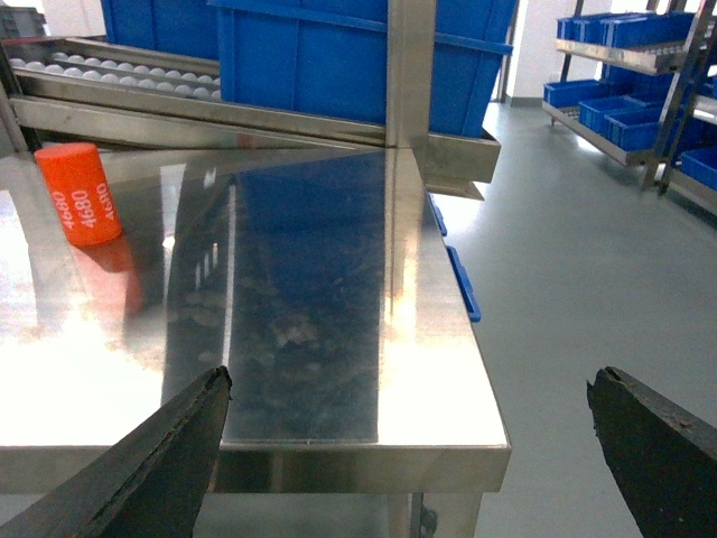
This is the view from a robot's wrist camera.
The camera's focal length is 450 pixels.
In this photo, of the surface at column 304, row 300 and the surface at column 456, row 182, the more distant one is the surface at column 456, row 182.
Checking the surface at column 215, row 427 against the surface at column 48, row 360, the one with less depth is the surface at column 215, row 427.
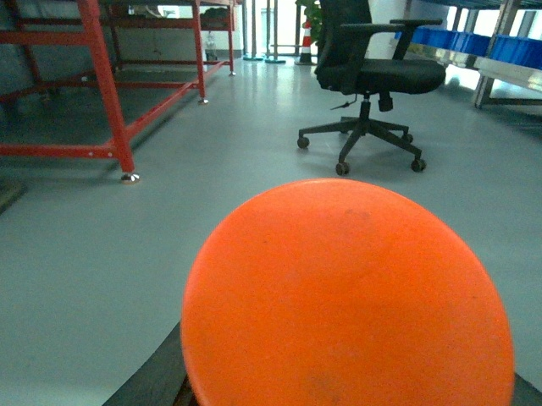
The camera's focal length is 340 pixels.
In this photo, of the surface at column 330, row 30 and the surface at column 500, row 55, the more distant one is the surface at column 500, row 55.
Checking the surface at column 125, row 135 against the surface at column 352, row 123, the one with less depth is the surface at column 125, row 135.
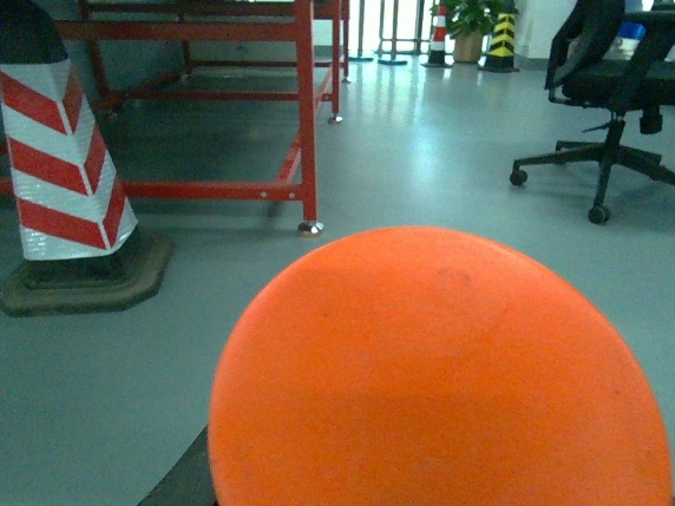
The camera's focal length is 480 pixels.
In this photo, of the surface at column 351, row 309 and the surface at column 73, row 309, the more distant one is the surface at column 73, row 309.
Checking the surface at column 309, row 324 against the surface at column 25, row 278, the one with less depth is the surface at column 309, row 324.
